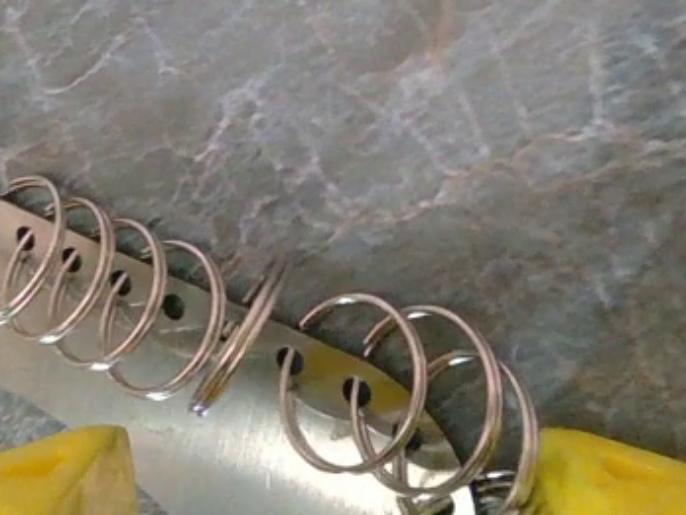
Find the distance between the surface at (52, 366) and the camera. I need it in centimetres.
12.9 cm

What's the range from the camera to the surface at (296, 514)? I need it in centimetres.
11.4 cm

In this picture, how far from the camera is the surface at (517, 279)? I need it in centimetres.
9.5 cm

